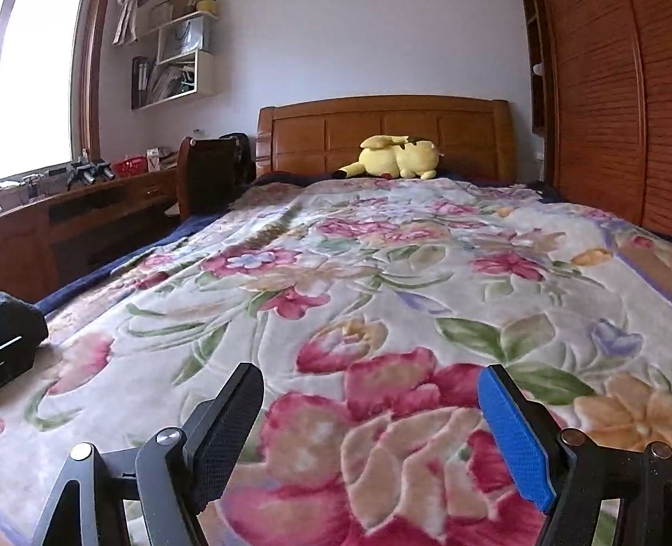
(1) does the camera sit more than 1.2 metres from the headboard @ [386, 118]
Solution: Yes
(2) Distance of the point at [399, 10] relative to the headboard @ [386, 118]?
Solution: The distance is about 0.78 metres.
(3) How far does the camera sit from the point at [448, 25]?
Solution: Around 1.64 metres.
(4) please estimate depth for the point at [527, 164]
Solution: The point at [527, 164] sits about 1.83 metres away.
(5) Is the point at [373, 120] less than 3 metres from the camera?
Solution: Yes
(6) What's the camera's distance to the point at [117, 100]?
Solution: About 1.53 metres.
(7) What's the camera's distance to the point at [175, 42]?
Solution: 1.73 metres.
(8) Camera-to-point at [314, 2] range?
Solution: Approximately 1.72 metres.
